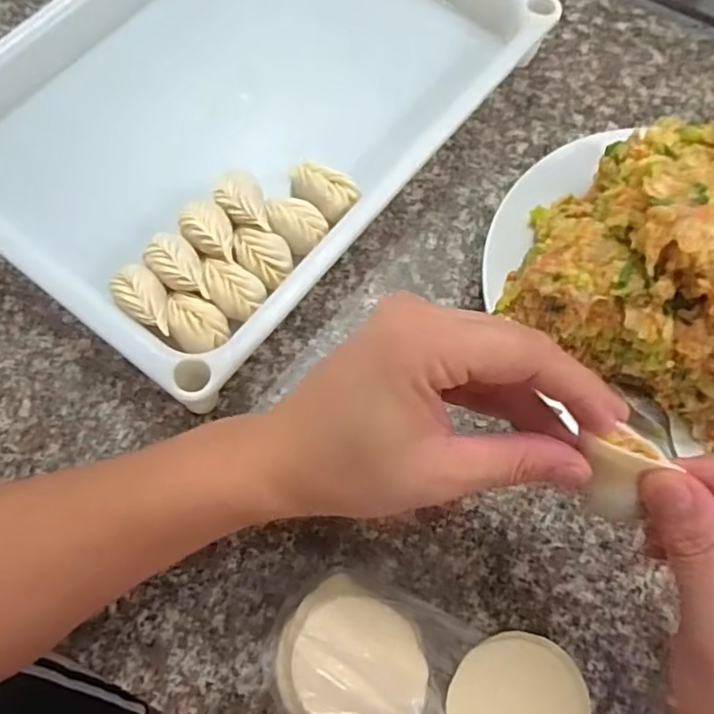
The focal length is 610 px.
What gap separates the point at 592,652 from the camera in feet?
1.075

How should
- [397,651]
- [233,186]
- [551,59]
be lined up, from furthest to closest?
[551,59] → [233,186] → [397,651]

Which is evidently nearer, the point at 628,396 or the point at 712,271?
the point at 712,271

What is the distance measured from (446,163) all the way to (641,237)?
15.7cm

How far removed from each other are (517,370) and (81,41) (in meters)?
0.372

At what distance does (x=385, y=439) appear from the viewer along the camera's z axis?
234 millimetres

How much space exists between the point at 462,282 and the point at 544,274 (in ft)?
0.218

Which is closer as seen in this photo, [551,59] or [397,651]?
[397,651]

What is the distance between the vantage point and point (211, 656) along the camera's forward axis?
301 mm

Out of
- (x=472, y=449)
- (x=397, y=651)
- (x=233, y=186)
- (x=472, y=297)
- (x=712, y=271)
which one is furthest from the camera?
(x=472, y=297)

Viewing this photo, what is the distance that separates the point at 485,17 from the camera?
45.7 cm

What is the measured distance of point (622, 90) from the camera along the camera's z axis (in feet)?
1.596

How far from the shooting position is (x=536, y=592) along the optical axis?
1.101ft

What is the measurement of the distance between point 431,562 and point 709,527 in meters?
0.145

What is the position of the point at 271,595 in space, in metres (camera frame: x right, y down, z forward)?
(-0.047, 0.130, 0.317)

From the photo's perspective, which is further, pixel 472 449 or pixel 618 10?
pixel 618 10

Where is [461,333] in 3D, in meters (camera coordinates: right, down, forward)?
(0.037, -0.007, 0.227)

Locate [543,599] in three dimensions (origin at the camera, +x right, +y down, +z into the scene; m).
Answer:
(0.100, 0.134, 0.334)

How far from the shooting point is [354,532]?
336 mm

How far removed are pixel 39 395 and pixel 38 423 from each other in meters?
0.017

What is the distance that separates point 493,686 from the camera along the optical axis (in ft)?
0.986

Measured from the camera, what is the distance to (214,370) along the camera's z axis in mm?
316

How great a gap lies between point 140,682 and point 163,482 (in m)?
0.121
